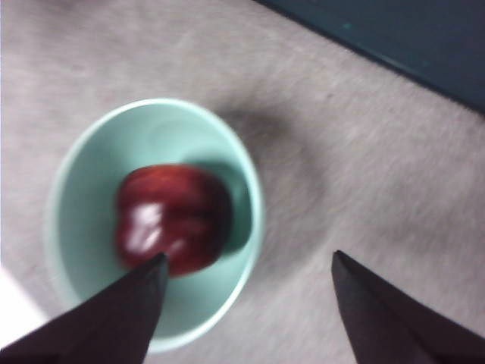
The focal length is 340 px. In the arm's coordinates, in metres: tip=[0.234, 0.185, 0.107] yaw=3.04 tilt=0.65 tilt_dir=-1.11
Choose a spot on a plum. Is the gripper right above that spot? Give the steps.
Plum: at (173, 217)
Going straight down, the gripper lands at: (301, 254)
Offset right in the picture ≈ -0.051 m
Offset up in the picture ≈ 0.018 m
Picture right, in the arm's axes = (cos(yaw), sin(yaw)) = (cos(3.04), sin(3.04)) = (-0.995, 0.101)
Picture up, in the arm's axes = (-sin(yaw), cos(yaw)) = (-0.101, -0.995)
Move = offset right × picture right + offset up × picture up = -0.051 × (-0.995, 0.101) + 0.018 × (-0.101, -0.995) = (0.049, -0.023) m
Goal = tip + move = (0.234, 0.185) + (0.049, -0.023) = (0.283, 0.162) m
Length of the move = √(0.049² + (-0.023)²) = 0.054 m
Lined up (within 0.02 m)? 0.054 ≥ 0.02, so no
